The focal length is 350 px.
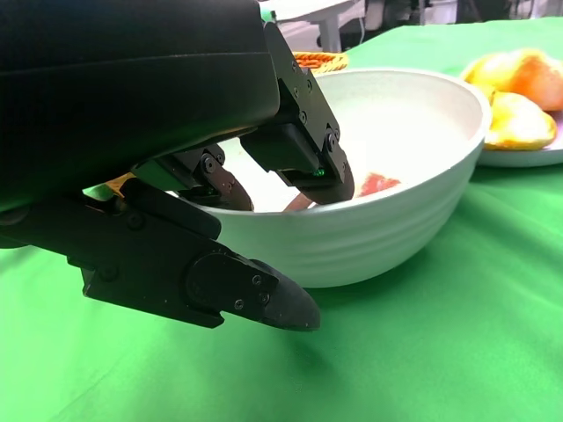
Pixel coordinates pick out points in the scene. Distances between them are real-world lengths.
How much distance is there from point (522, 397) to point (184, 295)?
0.527 feet

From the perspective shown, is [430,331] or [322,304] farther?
[322,304]

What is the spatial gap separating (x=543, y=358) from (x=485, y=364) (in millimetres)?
27

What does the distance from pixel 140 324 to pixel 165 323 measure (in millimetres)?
19

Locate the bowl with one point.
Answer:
(396, 220)

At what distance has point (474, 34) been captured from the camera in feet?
2.098

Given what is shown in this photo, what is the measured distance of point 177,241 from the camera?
10.5 cm

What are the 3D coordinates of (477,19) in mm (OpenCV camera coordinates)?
(1343, -1363, 2401)

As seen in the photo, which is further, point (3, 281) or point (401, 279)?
point (3, 281)

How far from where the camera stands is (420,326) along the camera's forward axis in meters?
0.197

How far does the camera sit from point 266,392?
0.603 ft

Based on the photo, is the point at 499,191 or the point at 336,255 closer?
the point at 336,255

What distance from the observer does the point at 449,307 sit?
0.669 feet

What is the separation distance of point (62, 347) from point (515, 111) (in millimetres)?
380

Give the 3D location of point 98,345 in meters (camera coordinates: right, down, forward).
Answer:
(-0.128, 0.090, 0.229)

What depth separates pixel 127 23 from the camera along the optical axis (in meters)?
0.068

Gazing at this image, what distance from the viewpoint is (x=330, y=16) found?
1254 millimetres

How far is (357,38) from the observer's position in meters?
1.911
